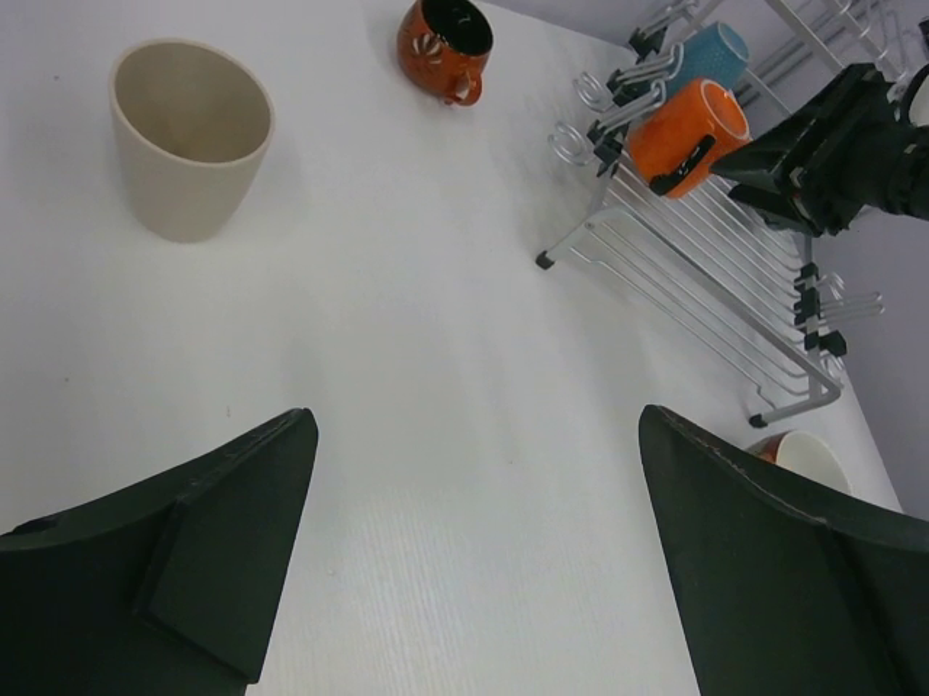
Longest visible extent of the round grey glazed mug?
Answer:
Roughly 11.2 centimeters.
Compute the depth of the rack seen at (x=736, y=300) in camera coordinates.
Answer:
Roughly 51.7 centimeters.
quick check: the light blue cup or the round grey glazed mug closer to cam?
Answer:
The round grey glazed mug.
Based on this photo, what's the distance between the rack seen at (x=736, y=300) and the light blue cup seen at (x=714, y=51)?
Answer:
Roughly 25.8 centimeters.
